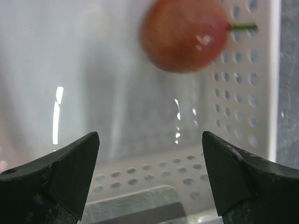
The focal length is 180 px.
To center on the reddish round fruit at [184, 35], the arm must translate right.
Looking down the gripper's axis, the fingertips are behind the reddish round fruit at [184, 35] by 31 mm.
